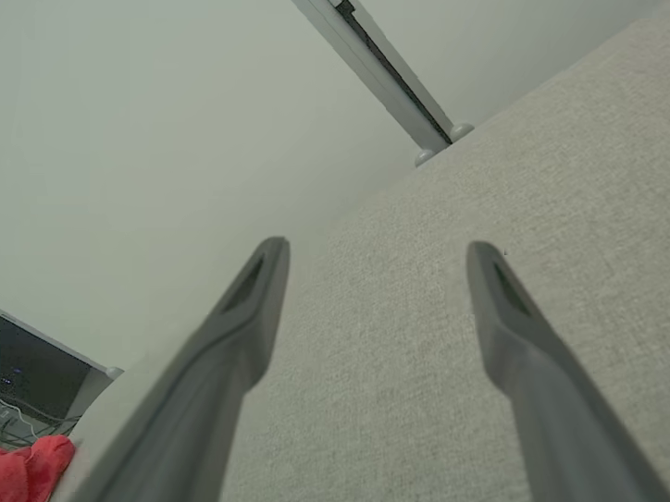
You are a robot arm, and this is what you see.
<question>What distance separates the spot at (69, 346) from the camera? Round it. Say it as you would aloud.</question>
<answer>one hundred thirteen centimetres</answer>
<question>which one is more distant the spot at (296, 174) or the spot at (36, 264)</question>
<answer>the spot at (36, 264)</answer>
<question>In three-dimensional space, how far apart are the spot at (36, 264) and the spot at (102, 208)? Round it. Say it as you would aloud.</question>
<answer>twenty-four centimetres</answer>
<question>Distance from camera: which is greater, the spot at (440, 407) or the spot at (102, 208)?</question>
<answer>the spot at (102, 208)</answer>
